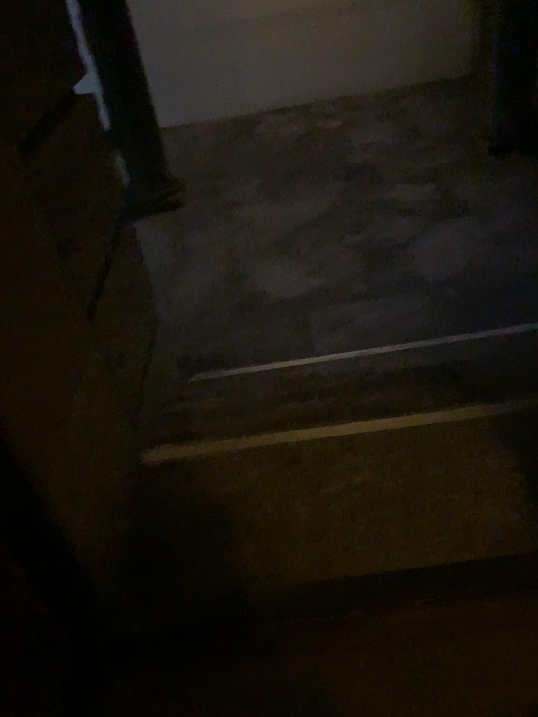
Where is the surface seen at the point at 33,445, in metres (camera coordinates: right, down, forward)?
(-0.49, 0.20, 1.26)

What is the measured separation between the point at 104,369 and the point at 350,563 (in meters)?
0.94

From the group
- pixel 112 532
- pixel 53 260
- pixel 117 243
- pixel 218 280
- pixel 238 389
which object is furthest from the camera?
pixel 218 280

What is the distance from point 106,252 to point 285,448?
956mm

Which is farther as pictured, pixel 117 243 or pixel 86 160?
pixel 117 243

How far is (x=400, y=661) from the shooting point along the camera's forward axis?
1.37 metres

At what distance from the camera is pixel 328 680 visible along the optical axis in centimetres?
135

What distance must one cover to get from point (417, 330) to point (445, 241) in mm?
1252

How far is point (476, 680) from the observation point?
1.31 metres

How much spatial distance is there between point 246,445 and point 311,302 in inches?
89.0

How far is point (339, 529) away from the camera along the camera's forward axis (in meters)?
1.65

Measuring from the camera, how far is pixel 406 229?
15.8 feet

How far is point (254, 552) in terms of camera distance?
1625 mm

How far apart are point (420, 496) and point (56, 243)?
1231mm

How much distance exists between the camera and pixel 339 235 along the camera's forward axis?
4.91m

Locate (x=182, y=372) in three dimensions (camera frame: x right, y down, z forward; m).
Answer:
(-0.49, 0.12, 3.41)

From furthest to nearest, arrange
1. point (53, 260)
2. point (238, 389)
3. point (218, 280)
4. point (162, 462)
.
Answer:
1. point (218, 280)
2. point (238, 389)
3. point (162, 462)
4. point (53, 260)

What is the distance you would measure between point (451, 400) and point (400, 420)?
296 millimetres

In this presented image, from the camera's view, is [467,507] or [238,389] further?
[238,389]

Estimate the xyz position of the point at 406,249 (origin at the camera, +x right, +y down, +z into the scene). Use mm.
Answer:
(1052, -771, 4527)

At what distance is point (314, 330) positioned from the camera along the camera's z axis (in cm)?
382

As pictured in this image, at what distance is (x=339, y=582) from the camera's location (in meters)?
1.50

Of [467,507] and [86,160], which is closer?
[467,507]
